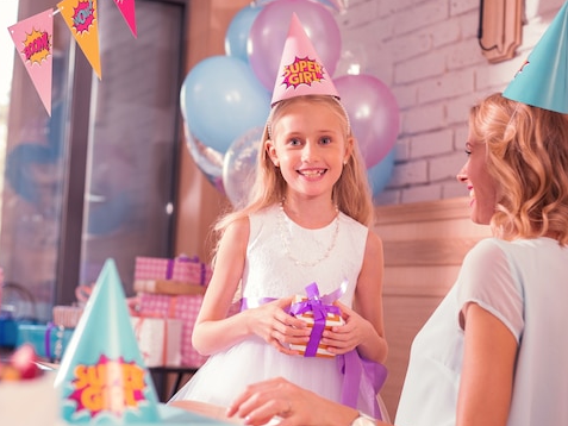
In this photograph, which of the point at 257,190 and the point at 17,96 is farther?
the point at 17,96

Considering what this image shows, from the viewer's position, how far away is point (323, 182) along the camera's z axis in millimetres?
2140

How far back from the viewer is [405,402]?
1.50 m

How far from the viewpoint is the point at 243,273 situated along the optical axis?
226cm

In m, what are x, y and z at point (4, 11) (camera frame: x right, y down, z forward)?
(-1.24, -0.89, 3.99)

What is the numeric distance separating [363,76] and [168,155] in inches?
67.8

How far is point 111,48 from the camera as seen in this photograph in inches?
172

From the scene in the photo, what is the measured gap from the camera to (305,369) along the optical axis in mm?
2070

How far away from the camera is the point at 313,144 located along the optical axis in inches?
84.9

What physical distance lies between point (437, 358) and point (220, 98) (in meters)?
1.92

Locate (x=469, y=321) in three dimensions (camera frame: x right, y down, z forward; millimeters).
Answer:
(267, 157, 1314)

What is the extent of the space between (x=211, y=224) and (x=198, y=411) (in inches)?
121

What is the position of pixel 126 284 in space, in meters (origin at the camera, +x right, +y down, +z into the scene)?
(-0.79, 0.36, 4.53)

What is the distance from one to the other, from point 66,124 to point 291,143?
2.37m

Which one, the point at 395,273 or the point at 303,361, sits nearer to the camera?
the point at 303,361

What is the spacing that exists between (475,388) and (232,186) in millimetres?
1893

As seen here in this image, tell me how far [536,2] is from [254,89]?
983mm

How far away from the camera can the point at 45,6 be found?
161 inches

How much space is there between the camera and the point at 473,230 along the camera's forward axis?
2.86 m

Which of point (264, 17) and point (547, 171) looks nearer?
point (547, 171)

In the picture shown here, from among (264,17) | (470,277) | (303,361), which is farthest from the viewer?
(264,17)

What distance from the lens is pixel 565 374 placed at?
1373 millimetres

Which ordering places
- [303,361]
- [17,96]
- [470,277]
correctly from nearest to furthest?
[470,277] → [303,361] → [17,96]
